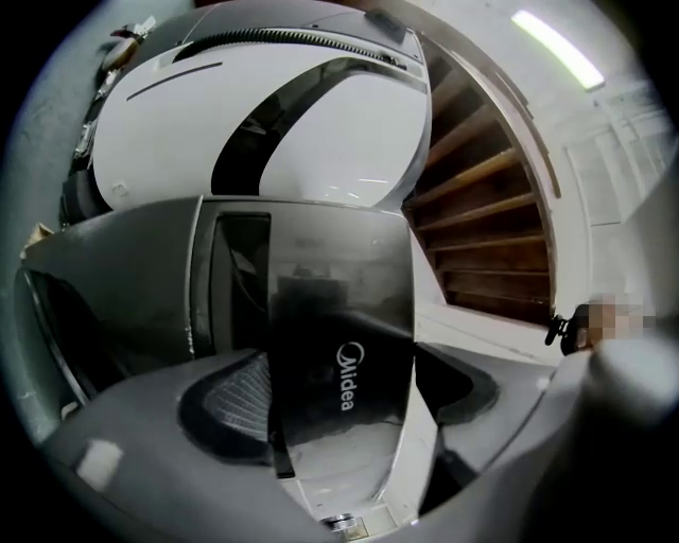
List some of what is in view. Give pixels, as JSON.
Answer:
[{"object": "drawer", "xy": [331, 317]}]

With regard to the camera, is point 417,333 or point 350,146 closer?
point 350,146

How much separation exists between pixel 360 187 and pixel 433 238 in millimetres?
1541

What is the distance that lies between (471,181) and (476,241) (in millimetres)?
467

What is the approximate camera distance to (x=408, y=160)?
11.40 inches

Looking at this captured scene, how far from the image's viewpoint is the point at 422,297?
1762 mm

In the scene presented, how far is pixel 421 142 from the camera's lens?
0.273 metres

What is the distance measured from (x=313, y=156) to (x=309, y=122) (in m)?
0.061

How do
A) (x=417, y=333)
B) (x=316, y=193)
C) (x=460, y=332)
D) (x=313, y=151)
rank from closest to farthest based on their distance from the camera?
(x=313, y=151), (x=316, y=193), (x=460, y=332), (x=417, y=333)

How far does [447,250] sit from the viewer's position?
1539 millimetres

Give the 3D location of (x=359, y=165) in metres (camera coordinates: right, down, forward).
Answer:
(0.035, -0.205, 0.284)

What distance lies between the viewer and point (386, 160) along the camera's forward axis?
0.282m

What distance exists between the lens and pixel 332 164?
274 millimetres

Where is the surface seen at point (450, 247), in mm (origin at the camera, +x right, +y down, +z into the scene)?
(1025, -203, 1334)

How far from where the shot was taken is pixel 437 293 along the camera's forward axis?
1.787m

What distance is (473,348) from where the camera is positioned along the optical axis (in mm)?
1426

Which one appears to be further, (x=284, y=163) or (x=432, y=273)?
(x=432, y=273)

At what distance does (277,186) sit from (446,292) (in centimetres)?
207.2
